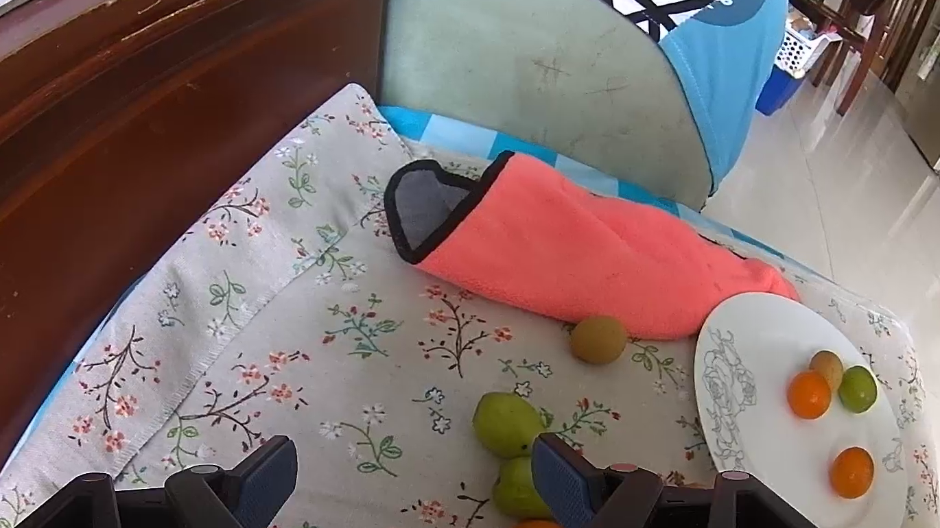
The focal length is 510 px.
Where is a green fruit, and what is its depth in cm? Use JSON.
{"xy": [505, 421], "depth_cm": 22.1}
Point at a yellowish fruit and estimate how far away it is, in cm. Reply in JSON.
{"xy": [596, 340], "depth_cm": 26.4}
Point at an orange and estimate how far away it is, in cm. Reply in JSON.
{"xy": [810, 393], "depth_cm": 24.6}
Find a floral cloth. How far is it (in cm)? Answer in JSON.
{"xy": [284, 319], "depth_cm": 27.3}
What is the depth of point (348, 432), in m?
0.234
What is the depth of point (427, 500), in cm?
21.8
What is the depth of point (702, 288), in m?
0.297
